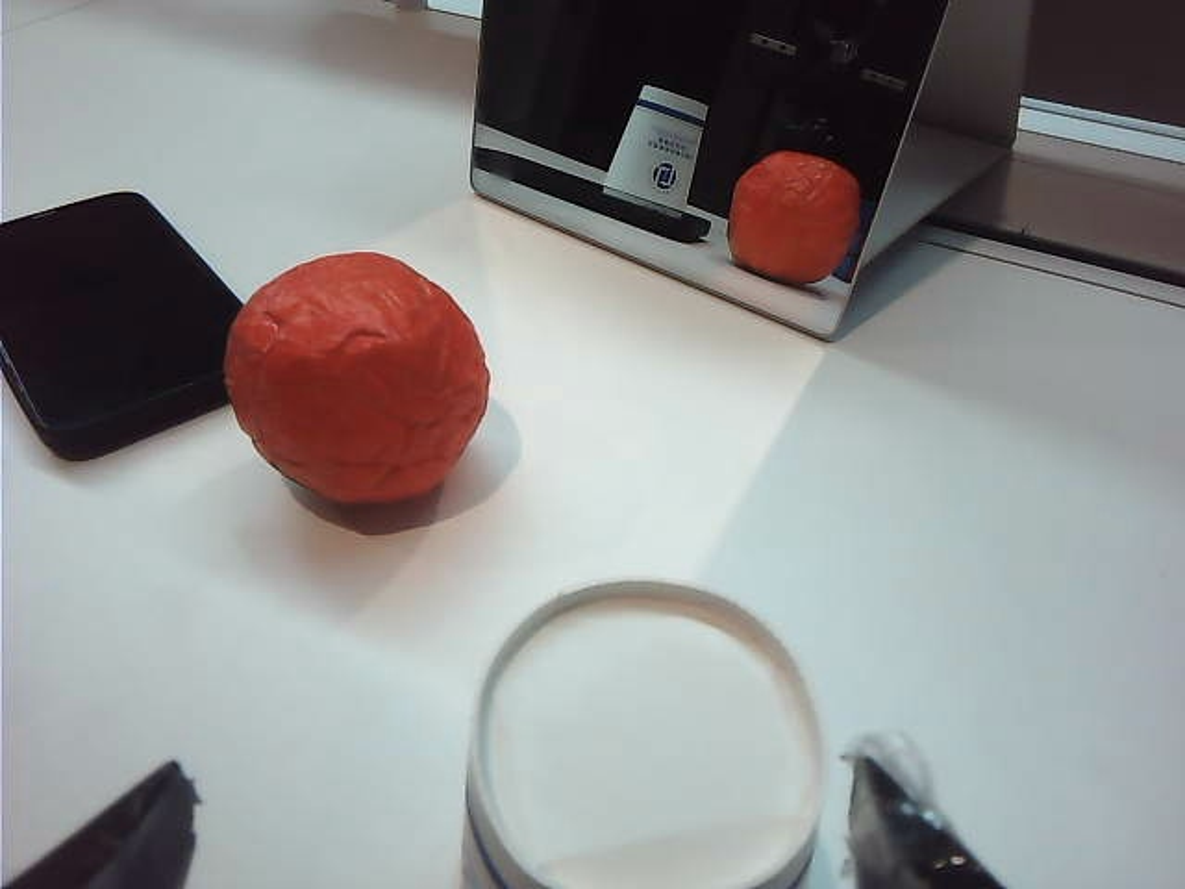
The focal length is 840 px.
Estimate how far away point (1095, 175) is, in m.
0.440
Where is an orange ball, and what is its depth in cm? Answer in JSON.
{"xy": [356, 362], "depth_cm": 22.2}
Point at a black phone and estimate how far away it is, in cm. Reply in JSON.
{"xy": [117, 315], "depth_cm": 31.7}
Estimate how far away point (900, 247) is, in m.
0.387
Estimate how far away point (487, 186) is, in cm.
40.5
